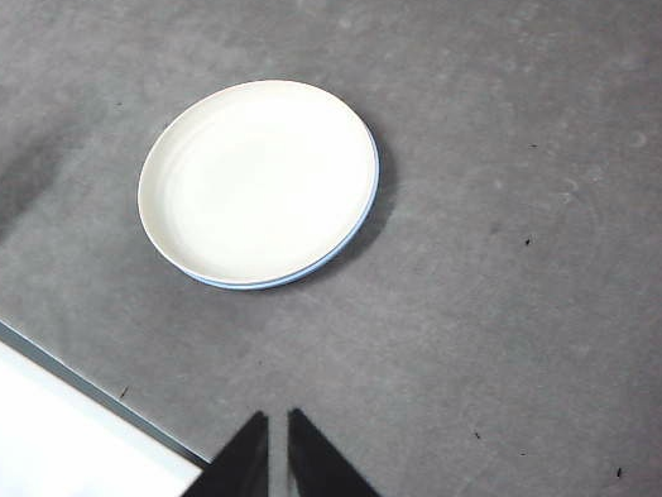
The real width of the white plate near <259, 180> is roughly 20 centimeters.
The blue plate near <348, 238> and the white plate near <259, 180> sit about 11 centimeters from each other.
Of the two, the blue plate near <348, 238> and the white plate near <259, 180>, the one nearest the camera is the blue plate.
